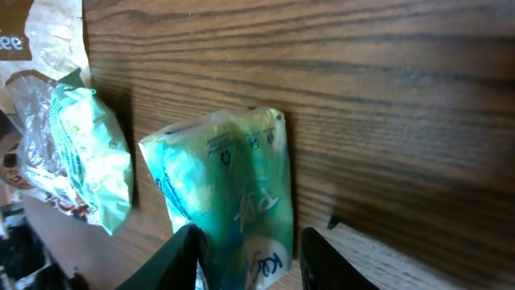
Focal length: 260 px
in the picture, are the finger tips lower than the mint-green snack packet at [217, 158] yes
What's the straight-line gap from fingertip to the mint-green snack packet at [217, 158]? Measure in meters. 0.036m
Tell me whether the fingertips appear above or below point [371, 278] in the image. above
